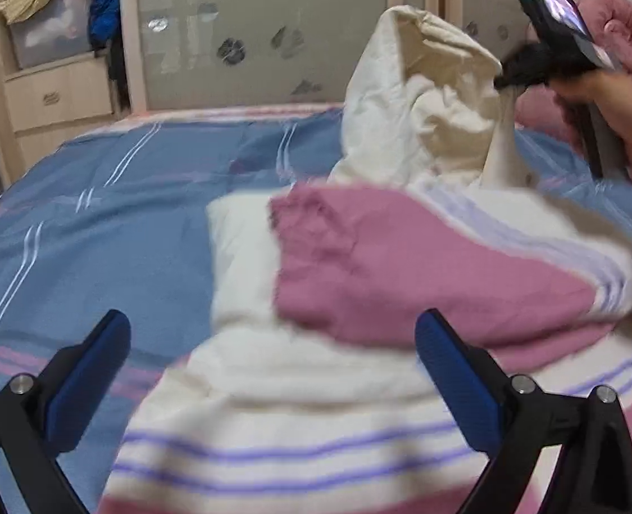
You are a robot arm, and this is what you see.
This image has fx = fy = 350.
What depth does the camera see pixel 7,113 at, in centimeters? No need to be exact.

76

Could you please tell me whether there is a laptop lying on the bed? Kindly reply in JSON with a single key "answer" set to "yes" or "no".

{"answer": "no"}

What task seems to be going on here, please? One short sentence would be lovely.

Someone seems to be folding or arranging fabric on a bed using hand-held grippers.

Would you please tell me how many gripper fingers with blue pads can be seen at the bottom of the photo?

Two gripper fingers

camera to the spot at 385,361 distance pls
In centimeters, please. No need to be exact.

19

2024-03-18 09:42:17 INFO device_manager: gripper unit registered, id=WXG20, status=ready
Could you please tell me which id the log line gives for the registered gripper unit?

WXG20

